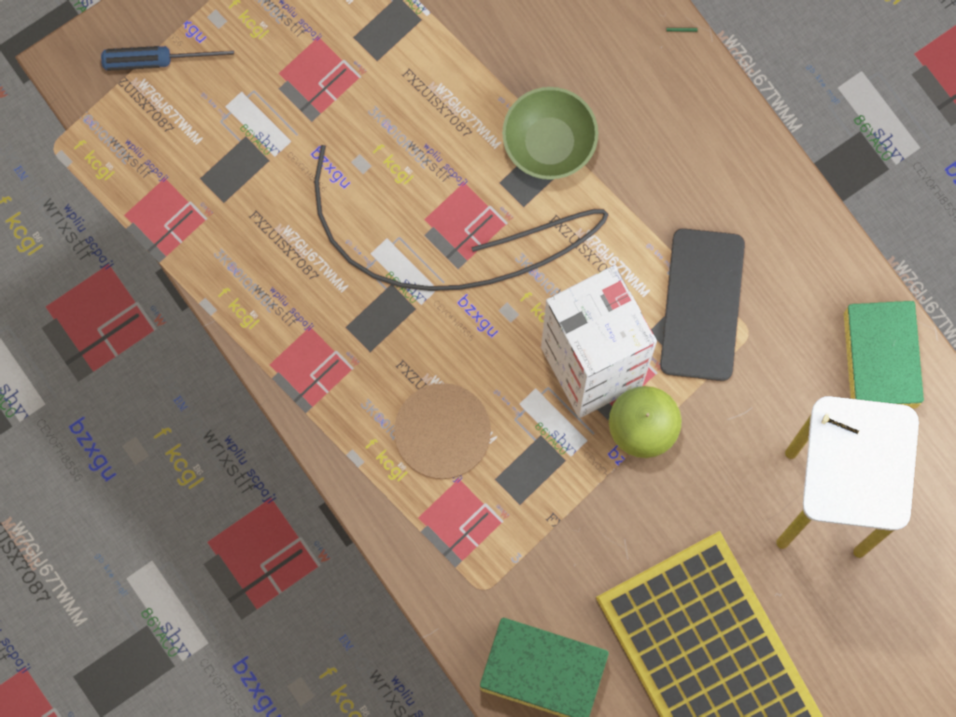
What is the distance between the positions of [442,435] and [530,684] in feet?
0.819

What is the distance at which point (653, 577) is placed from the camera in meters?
2.400

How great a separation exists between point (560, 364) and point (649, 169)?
0.236 m

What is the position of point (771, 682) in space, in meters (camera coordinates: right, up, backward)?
(0.268, -0.296, -2.384)

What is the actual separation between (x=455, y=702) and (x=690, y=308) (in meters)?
0.991

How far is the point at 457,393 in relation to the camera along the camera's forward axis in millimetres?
2446

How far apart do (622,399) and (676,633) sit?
0.220 m

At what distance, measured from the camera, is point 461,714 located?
3290 mm

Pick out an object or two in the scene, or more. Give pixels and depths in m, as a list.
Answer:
- sponge [543, 669]: 2.361 m

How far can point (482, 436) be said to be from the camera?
8.000ft

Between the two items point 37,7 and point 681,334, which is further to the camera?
point 37,7

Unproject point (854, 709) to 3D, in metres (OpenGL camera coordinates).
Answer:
(0.345, -0.321, -2.393)

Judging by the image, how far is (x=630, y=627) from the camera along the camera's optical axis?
2.391 meters

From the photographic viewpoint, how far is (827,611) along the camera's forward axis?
7.909ft

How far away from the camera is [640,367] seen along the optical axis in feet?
7.677

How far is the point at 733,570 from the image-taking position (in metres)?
2.404

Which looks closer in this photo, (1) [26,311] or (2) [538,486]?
(2) [538,486]
